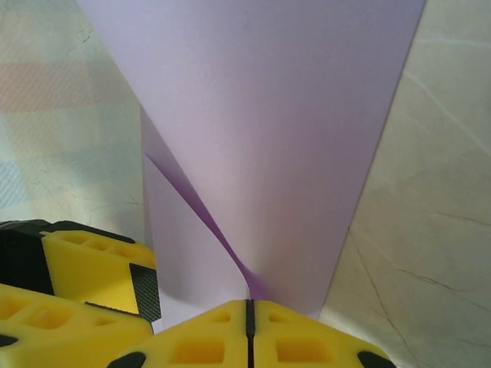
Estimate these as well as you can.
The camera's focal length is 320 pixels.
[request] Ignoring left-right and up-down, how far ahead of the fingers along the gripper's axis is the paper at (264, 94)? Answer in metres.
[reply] 0.025 m forward.
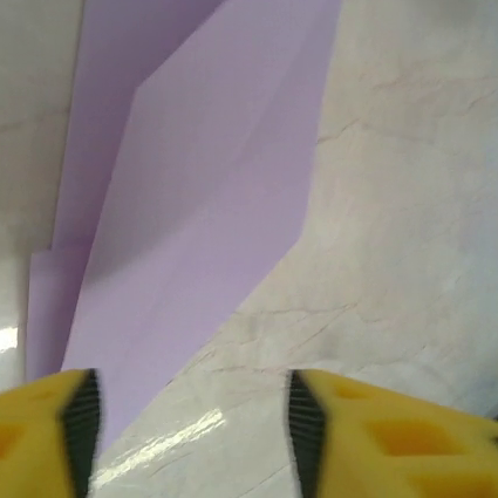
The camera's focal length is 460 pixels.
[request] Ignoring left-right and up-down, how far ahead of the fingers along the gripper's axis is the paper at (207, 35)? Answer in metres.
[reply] 0.085 m forward.
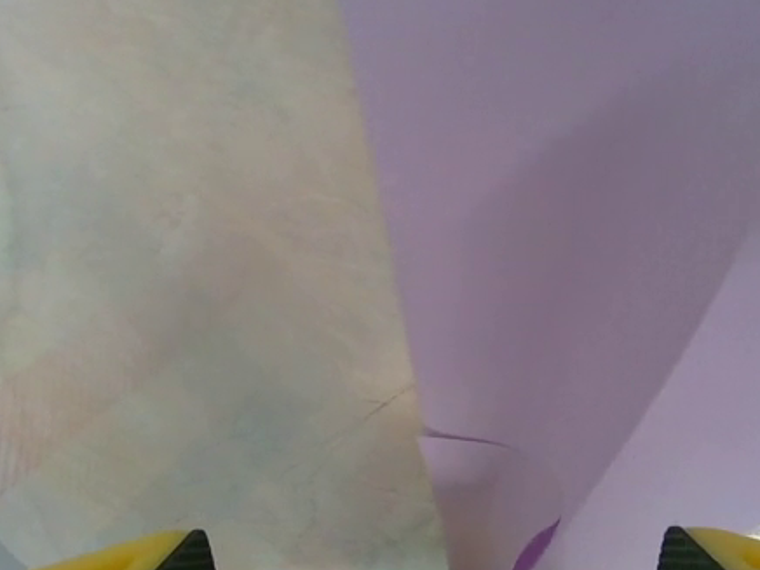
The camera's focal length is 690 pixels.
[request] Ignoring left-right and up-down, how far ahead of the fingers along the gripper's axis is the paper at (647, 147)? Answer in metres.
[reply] 0.052 m forward.
